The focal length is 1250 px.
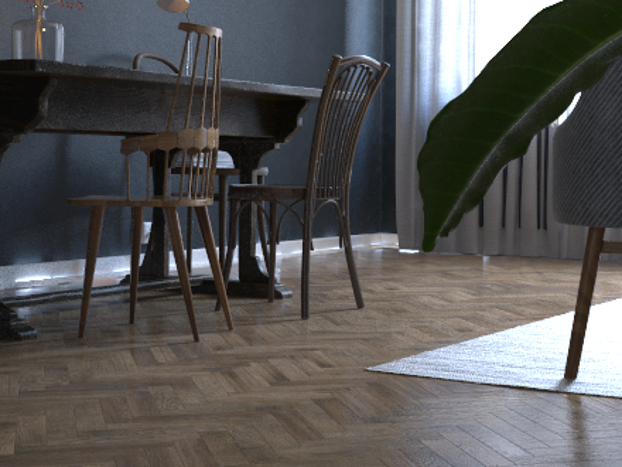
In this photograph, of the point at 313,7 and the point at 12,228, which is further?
the point at 313,7

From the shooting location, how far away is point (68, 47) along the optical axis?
4964 millimetres

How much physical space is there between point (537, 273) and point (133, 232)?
2.33 metres

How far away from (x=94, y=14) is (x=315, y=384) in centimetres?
274

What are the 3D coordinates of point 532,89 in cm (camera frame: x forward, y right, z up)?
(57, 10, 7)

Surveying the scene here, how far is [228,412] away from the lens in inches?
97.0

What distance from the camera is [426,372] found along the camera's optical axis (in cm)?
289

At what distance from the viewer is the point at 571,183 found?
2708 mm

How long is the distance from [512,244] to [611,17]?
5.96 m

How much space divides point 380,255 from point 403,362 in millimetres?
3418

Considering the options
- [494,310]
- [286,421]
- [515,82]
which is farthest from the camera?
[494,310]

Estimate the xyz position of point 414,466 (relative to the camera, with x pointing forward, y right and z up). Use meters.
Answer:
(2.03, 0.17, -0.37)

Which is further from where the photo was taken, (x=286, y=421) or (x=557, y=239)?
(x=557, y=239)

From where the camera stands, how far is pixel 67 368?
297 cm

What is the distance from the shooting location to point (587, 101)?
2637 mm

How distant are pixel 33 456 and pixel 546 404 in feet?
3.35

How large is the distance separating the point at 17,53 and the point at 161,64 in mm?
1079

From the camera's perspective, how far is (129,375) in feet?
9.43

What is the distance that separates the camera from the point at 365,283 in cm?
498

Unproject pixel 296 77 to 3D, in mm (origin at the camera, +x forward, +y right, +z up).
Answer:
(6303, -74, 787)

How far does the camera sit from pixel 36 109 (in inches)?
132

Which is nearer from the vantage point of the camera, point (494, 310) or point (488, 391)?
point (488, 391)

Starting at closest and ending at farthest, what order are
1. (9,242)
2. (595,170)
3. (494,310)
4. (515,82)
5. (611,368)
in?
(515,82)
(595,170)
(611,368)
(494,310)
(9,242)
